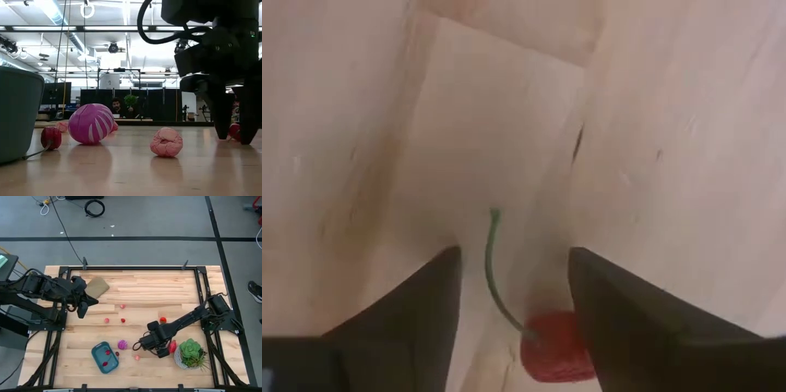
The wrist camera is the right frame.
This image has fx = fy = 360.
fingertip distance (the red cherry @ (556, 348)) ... 0.03 m
